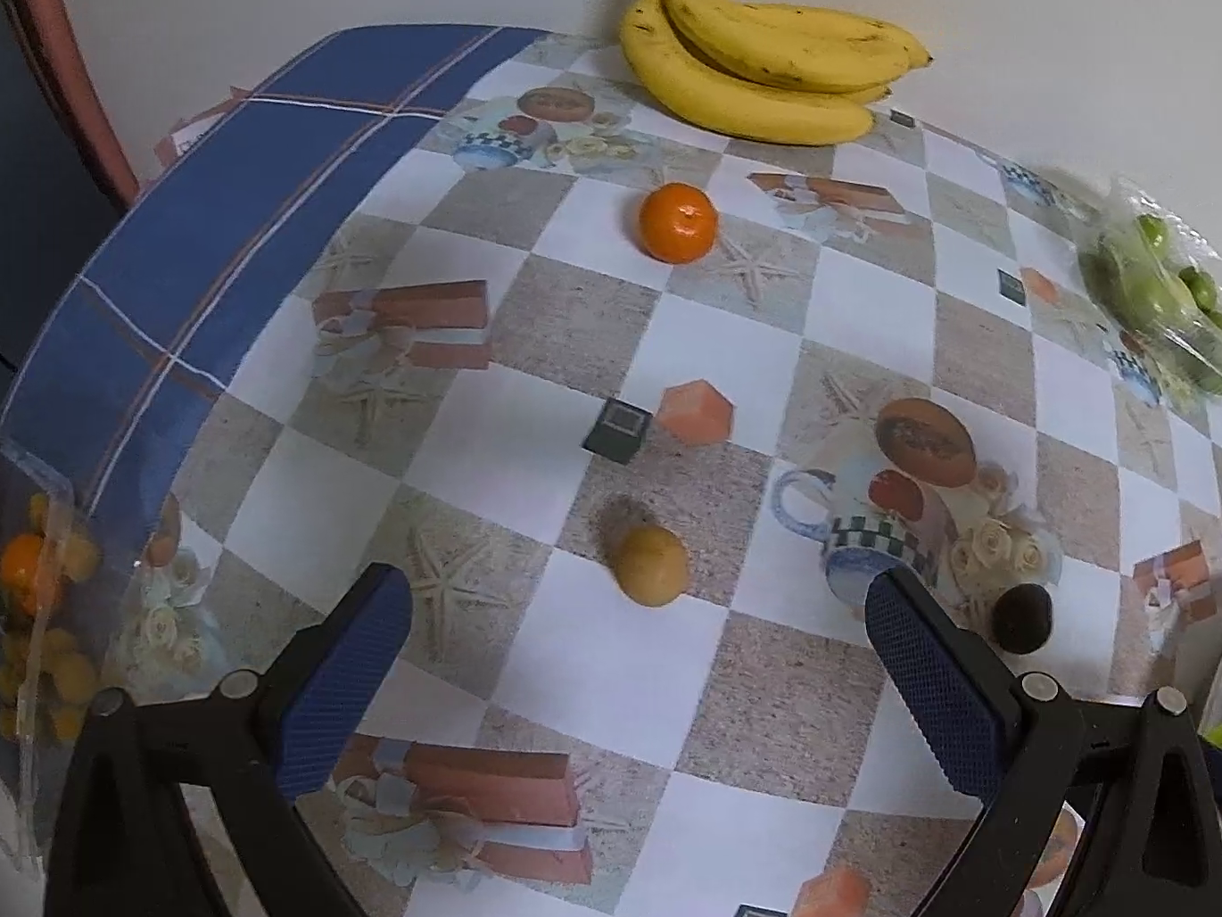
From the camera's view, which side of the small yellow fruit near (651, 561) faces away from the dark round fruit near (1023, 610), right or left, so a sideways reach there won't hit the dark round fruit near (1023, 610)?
Left.
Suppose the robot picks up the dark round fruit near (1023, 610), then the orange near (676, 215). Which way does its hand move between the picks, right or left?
Left.
